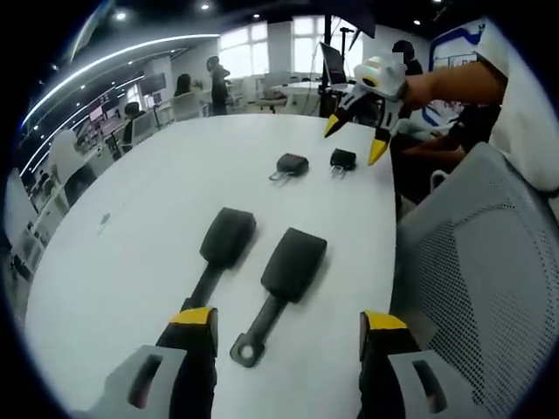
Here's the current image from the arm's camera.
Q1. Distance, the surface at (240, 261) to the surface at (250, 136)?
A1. 14.8 in or so.

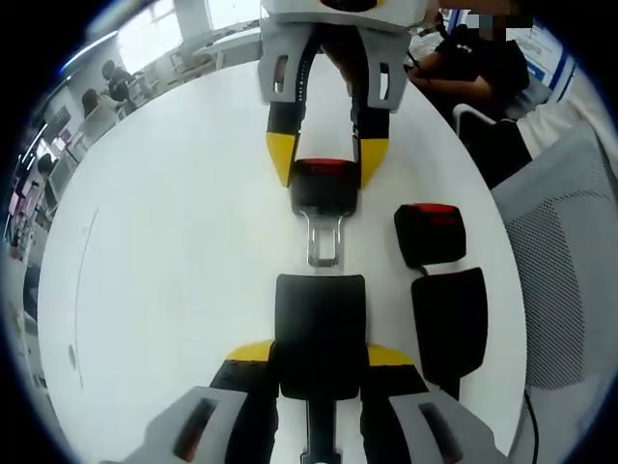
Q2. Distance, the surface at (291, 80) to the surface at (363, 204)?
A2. 4.3 in or so.

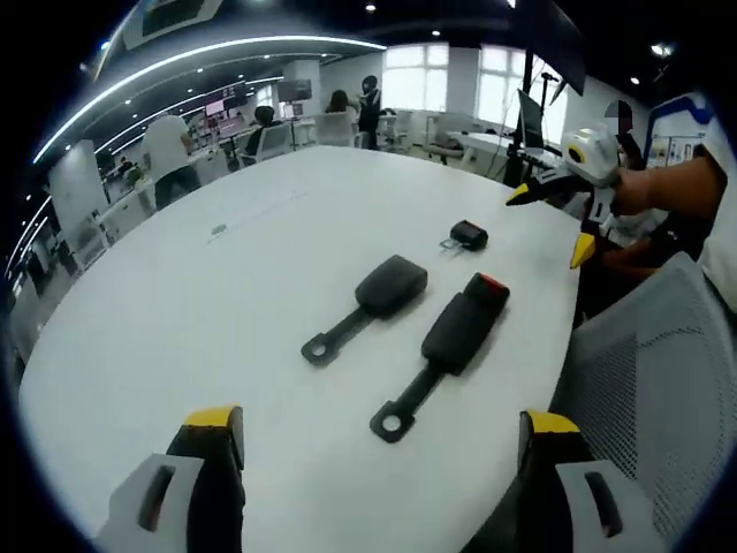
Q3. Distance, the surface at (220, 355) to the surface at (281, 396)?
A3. 3.4 in or so.

